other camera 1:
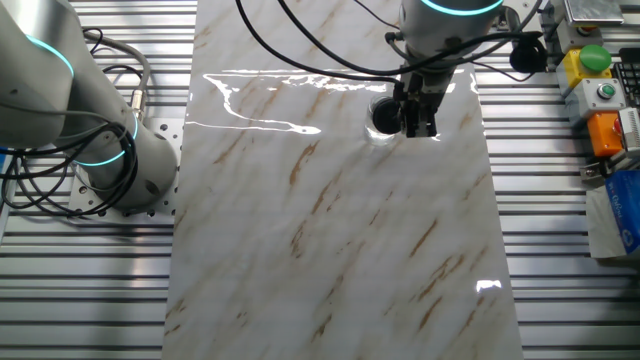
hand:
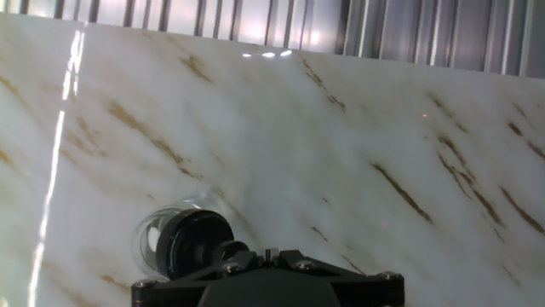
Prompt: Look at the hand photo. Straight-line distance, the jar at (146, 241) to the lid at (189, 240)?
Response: 0.053 m

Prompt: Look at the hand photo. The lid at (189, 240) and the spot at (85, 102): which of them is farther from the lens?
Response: the spot at (85, 102)

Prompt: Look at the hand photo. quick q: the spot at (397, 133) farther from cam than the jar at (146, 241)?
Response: yes

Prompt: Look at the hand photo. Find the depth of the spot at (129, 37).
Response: 0.432 m

